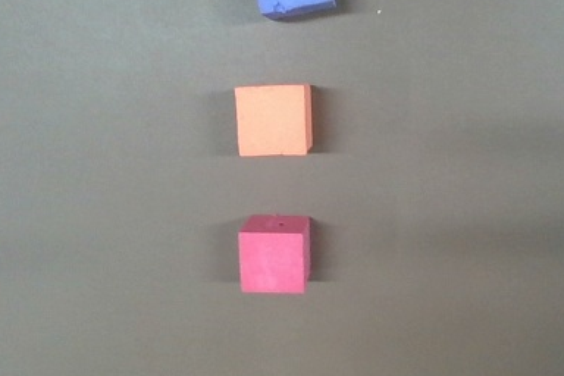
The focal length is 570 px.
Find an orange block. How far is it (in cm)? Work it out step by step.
Location: (275, 113)
Edge pixels: (237, 120), (310, 120)
Size in the image = 310 - 237 = 73 px
Actual size ≈ 6.3 cm
Distance from the camera = focal length × actual size / size in the image = 570 × 6.3 / 73 = 49.2 cm
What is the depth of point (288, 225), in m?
0.55
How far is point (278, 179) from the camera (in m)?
0.57
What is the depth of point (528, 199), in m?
0.57
